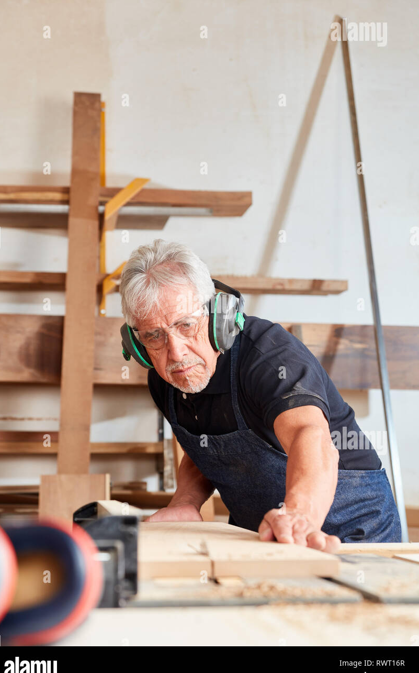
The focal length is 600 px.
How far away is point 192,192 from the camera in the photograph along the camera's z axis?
2.78m

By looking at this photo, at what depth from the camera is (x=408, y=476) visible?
3.30 m

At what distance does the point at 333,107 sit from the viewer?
3.45 m

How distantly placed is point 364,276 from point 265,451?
1.97 metres

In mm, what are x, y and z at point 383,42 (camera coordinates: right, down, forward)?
(1020, -1724, 3535)

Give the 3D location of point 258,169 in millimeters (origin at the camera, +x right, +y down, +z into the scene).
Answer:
(275, -932, 3372)

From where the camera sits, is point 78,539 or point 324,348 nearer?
point 78,539

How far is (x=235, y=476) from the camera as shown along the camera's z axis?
1726 mm

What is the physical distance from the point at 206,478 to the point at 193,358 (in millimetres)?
547

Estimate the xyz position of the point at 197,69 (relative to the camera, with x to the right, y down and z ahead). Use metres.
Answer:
(-0.07, -1.50, 3.37)

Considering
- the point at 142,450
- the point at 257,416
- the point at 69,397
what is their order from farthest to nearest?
the point at 142,450 → the point at 69,397 → the point at 257,416

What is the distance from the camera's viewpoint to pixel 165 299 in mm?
1521

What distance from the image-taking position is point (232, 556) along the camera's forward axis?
2.54 feet

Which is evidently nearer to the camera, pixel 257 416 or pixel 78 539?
pixel 78 539

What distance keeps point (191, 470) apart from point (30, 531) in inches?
58.0

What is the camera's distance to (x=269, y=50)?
3.44 m

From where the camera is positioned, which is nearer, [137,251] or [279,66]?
[137,251]

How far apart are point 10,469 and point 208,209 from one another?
1668mm

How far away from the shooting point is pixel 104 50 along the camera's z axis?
3315 mm

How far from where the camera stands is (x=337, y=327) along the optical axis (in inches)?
106

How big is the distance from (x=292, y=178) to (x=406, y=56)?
1036 mm

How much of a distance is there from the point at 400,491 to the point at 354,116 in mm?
1968

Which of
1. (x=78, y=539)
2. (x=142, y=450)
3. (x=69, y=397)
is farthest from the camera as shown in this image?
(x=142, y=450)
